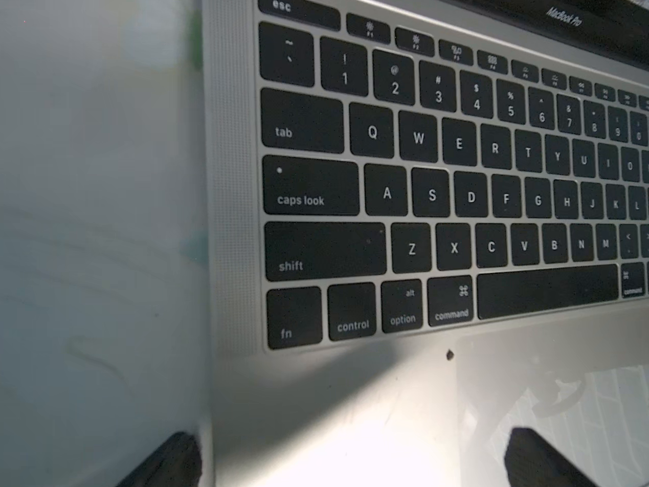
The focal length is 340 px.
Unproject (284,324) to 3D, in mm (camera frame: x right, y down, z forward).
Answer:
(-11, 23, 104)

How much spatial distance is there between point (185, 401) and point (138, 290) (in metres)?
0.031

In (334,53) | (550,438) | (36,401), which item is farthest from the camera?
(550,438)

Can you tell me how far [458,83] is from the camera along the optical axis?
130 mm

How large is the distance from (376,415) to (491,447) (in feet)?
0.182

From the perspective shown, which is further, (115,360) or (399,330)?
(399,330)

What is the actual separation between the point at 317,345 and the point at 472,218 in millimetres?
75

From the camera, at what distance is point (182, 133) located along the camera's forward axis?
10.1cm

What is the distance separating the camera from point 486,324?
0.131 m

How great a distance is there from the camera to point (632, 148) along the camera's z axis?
169 mm

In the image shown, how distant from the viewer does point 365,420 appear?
0.112m

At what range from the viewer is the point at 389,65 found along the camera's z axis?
0.119 metres

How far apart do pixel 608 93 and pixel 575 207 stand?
6.4cm

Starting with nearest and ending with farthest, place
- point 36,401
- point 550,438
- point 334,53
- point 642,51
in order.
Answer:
point 36,401 → point 334,53 → point 550,438 → point 642,51

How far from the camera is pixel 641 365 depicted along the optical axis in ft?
0.544

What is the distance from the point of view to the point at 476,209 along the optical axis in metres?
0.130

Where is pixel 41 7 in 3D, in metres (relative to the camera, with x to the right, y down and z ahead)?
(-0.070, -0.056, 0.092)

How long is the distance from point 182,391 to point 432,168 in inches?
4.10

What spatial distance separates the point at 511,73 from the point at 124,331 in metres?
0.166

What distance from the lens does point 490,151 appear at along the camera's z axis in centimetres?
13.4

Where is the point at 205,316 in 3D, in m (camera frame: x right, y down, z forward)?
(-0.033, 0.020, 0.102)

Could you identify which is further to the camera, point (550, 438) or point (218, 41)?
point (550, 438)

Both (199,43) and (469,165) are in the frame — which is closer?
(199,43)
